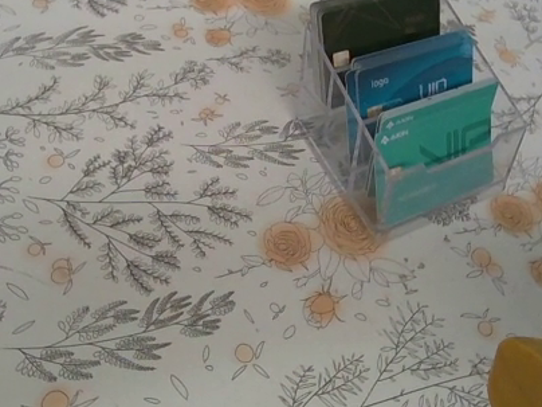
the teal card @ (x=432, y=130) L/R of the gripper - right
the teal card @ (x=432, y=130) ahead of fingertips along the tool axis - 211 millimeters
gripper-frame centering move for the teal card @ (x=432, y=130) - 115 millimeters to the right; 36 millimeters down
